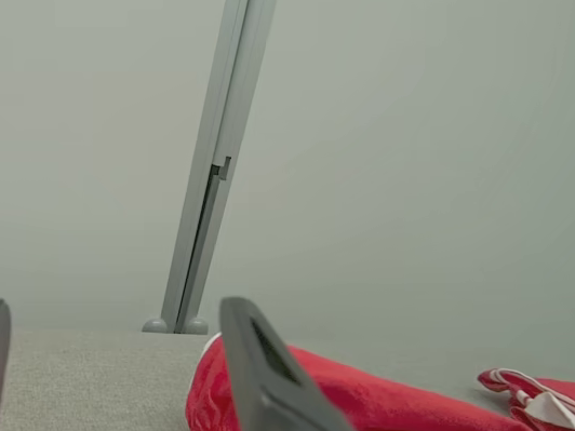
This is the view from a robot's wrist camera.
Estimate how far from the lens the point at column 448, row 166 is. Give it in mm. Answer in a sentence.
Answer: In camera coordinates, the point at column 448, row 166 has a depth of 944 millimeters.
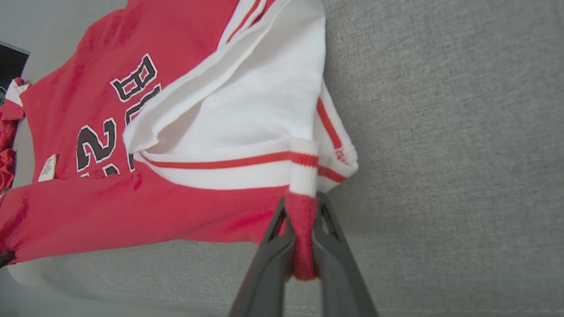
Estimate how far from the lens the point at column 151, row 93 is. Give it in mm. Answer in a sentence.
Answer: In camera coordinates, the point at column 151, row 93 has a depth of 219 millimeters.
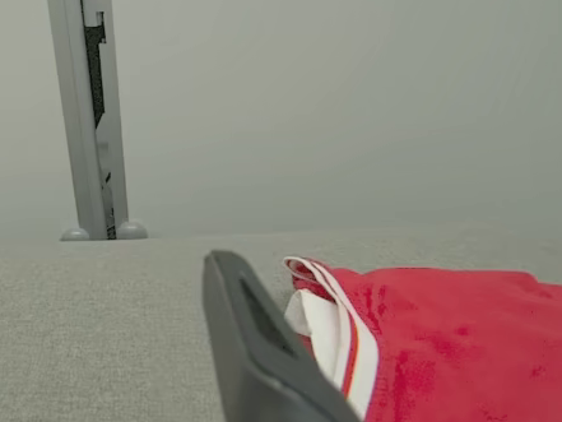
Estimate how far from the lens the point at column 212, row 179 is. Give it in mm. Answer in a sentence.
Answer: In camera coordinates, the point at column 212, row 179 has a depth of 775 millimeters.
